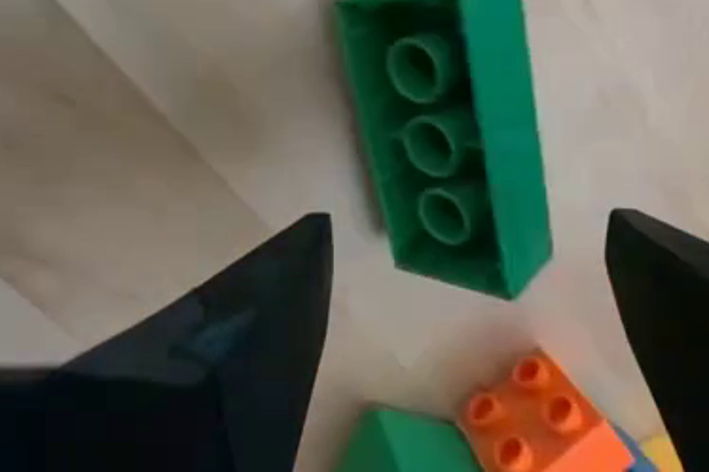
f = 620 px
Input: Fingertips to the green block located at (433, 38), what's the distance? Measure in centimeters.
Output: 3.9 centimeters
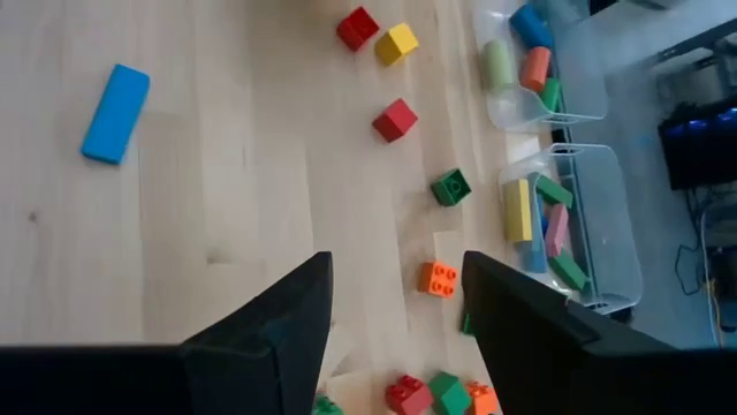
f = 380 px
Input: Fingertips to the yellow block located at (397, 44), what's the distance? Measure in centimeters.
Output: 35.3 centimeters
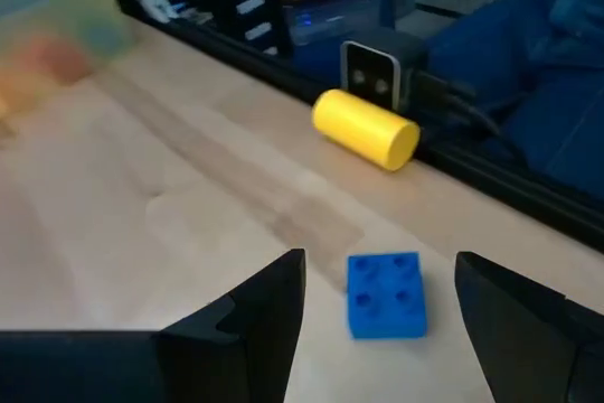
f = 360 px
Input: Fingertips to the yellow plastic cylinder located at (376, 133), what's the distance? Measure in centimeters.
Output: 11.3 centimeters
